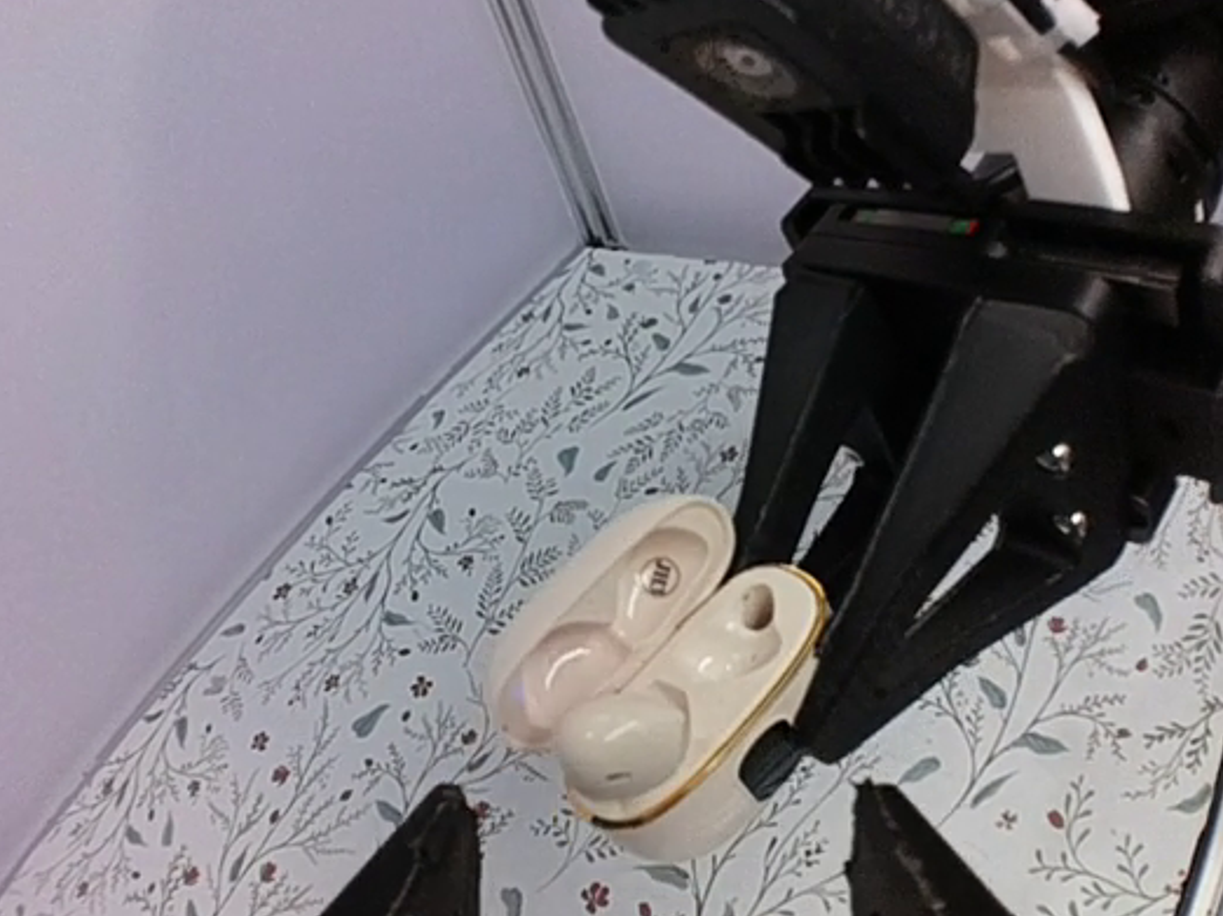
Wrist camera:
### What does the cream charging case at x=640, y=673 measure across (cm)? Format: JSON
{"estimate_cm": 4.0}

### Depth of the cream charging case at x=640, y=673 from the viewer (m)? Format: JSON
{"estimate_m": 0.125}

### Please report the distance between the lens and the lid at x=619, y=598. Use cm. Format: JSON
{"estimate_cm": 12.6}

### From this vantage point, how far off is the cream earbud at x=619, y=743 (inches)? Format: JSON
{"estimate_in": 4.2}

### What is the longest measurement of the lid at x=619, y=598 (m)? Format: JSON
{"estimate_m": 0.051}

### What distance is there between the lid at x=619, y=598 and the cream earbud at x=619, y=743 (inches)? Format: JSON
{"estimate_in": 1.0}

